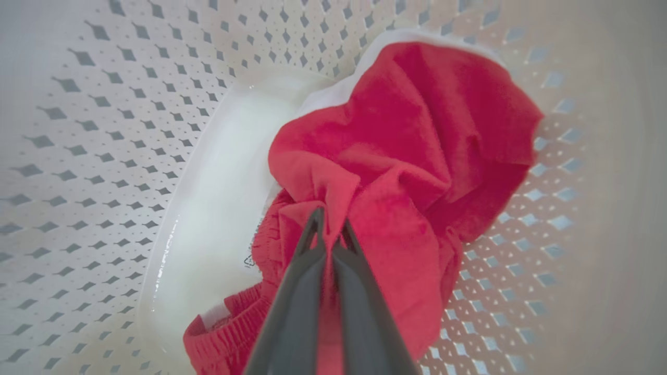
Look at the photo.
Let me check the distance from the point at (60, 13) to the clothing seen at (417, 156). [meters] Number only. 0.172
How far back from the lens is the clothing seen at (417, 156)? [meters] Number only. 0.146
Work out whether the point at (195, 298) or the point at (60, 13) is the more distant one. point at (195, 298)
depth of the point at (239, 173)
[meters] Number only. 0.229
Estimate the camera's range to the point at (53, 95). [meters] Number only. 0.101
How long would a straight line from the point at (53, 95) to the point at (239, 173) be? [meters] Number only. 0.136
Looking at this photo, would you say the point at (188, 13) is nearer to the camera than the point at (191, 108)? yes
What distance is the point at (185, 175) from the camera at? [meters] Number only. 0.204
